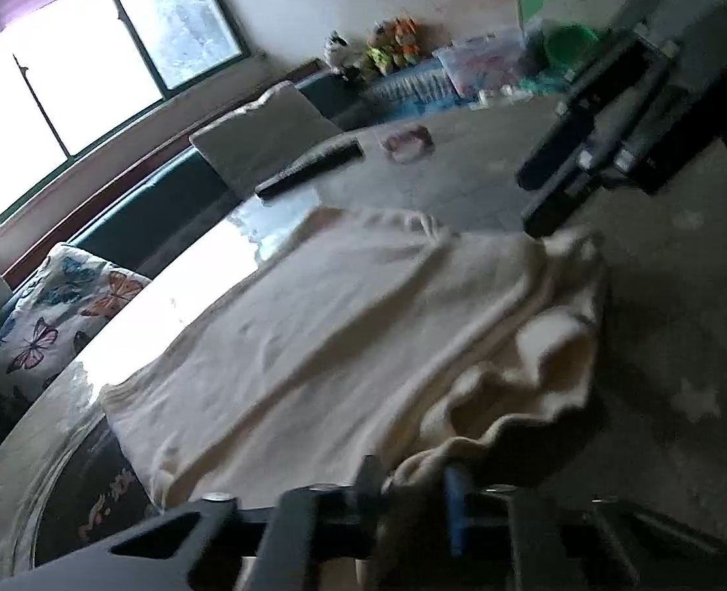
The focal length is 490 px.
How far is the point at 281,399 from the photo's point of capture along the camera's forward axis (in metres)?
0.246

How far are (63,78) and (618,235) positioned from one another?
2.972 metres

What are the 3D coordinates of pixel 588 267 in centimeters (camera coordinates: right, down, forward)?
(11.0, -1.6, 22.1)

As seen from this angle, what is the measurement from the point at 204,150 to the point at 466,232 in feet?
6.090

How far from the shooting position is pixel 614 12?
1483mm

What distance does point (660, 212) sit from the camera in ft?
0.838

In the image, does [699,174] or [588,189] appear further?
[699,174]

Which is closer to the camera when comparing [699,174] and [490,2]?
[699,174]

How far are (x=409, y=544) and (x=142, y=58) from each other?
3.127 m

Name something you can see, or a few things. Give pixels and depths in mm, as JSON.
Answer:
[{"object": "cream garment", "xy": [344, 335], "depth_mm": 263}, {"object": "glossy round table", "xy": [703, 315], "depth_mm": 179}]

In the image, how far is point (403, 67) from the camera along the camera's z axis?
224.1cm

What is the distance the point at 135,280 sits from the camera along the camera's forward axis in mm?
1564

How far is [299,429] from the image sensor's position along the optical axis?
0.224 m

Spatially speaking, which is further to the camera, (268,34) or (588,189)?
(268,34)

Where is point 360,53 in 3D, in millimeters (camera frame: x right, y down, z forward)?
(-42, -1330, 2448)

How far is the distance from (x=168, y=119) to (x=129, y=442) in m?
2.708

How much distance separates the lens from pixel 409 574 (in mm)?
144

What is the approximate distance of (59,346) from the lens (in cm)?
130.8
